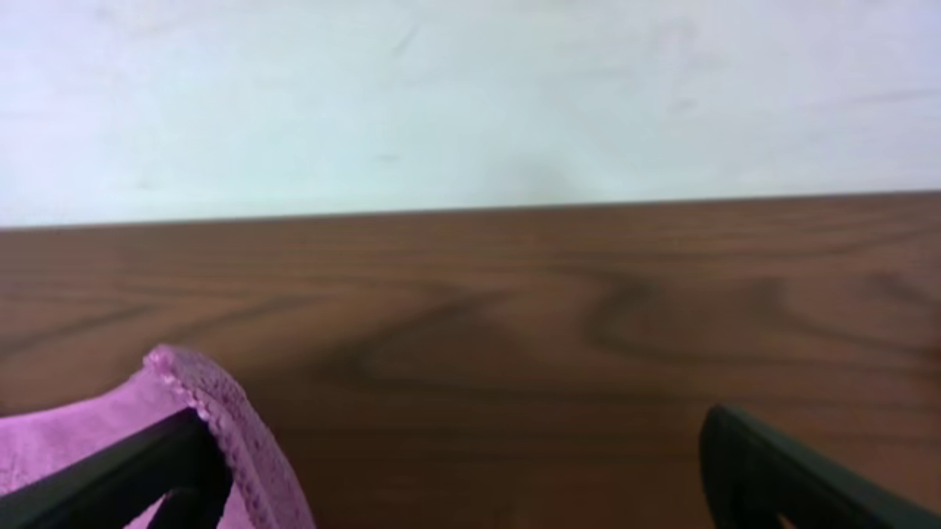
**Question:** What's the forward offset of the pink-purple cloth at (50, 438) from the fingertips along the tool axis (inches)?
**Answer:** I'd say 3.6 in.

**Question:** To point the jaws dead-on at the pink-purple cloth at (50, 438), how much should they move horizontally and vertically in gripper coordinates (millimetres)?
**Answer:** Go 193 mm to the left and 94 mm down.

